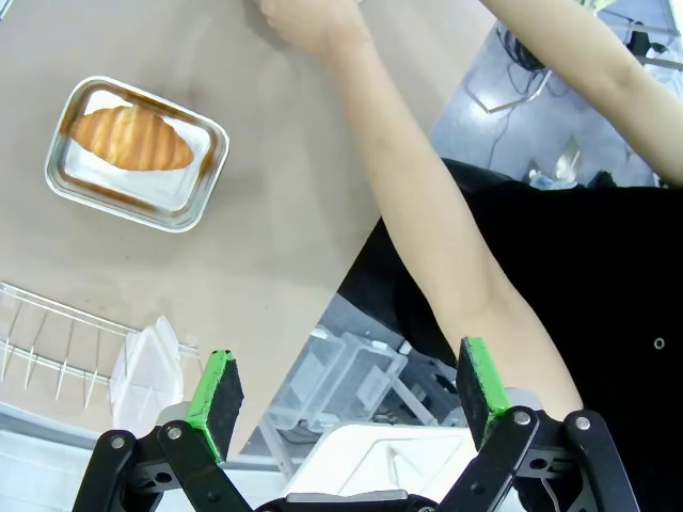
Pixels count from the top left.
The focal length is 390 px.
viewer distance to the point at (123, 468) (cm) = 7.5
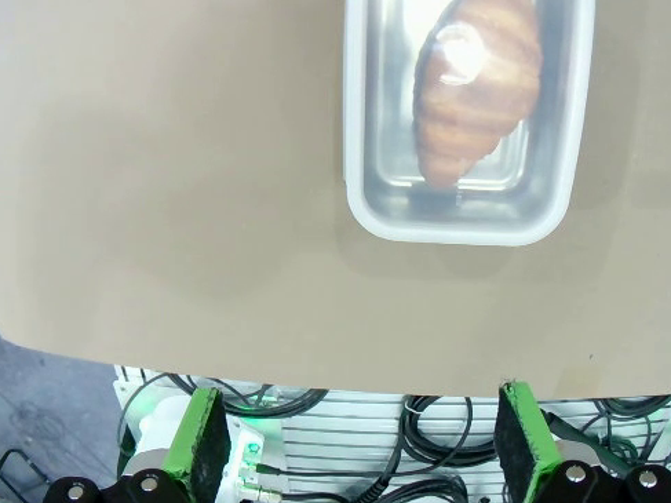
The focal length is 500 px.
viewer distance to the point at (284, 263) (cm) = 38.0
